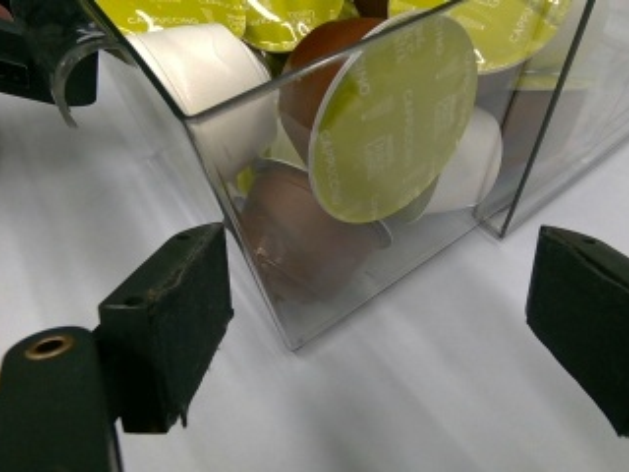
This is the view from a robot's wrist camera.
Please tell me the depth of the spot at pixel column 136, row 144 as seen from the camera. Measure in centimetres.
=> approx. 24.5 centimeters
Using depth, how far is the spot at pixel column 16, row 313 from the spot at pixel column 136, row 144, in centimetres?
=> approx. 10.7 centimeters
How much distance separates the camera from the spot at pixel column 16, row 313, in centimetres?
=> approx. 18.1 centimeters
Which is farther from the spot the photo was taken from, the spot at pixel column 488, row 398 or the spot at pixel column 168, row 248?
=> the spot at pixel column 488, row 398
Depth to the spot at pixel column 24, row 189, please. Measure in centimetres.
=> approx. 22.9 centimeters
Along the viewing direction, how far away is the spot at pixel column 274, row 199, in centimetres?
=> approx. 8.3 centimeters
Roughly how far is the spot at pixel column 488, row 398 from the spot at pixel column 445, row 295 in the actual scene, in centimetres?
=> approx. 4.0 centimeters
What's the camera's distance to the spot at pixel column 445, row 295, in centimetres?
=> approx. 16.0 centimeters
